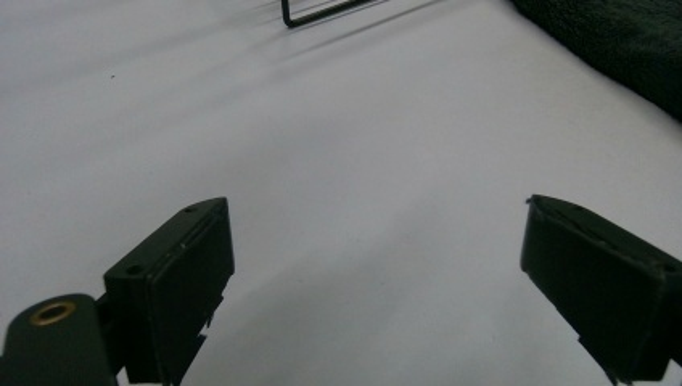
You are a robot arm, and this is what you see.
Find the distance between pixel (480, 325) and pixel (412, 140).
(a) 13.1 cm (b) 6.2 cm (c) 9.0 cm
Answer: c
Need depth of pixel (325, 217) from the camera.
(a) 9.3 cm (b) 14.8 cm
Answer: b
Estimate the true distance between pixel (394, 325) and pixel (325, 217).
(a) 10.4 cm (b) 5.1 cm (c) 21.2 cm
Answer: b
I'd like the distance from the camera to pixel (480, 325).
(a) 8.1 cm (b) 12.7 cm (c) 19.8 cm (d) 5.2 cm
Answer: b
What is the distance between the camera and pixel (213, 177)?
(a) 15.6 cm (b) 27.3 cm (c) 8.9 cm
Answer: a
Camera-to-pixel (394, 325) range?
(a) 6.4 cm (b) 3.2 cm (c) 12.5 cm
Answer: c
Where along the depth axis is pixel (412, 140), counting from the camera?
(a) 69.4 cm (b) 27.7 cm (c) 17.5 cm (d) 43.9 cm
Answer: c
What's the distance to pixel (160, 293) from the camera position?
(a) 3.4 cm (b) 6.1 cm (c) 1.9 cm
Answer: b
